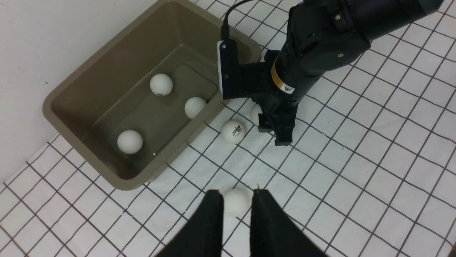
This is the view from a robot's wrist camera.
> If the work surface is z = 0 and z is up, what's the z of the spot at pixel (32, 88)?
It's 101mm up.
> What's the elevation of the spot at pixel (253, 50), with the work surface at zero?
It's 89mm up.
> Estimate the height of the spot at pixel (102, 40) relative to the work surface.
Its height is 83mm.
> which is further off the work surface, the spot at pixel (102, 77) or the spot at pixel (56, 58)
It's the spot at pixel (56, 58).
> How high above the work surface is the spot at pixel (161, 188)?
Its height is 0mm.
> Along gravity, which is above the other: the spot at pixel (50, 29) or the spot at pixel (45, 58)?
It's the spot at pixel (50, 29).
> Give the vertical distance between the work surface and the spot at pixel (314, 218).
It's 0mm up.
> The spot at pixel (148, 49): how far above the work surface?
Its height is 44mm.
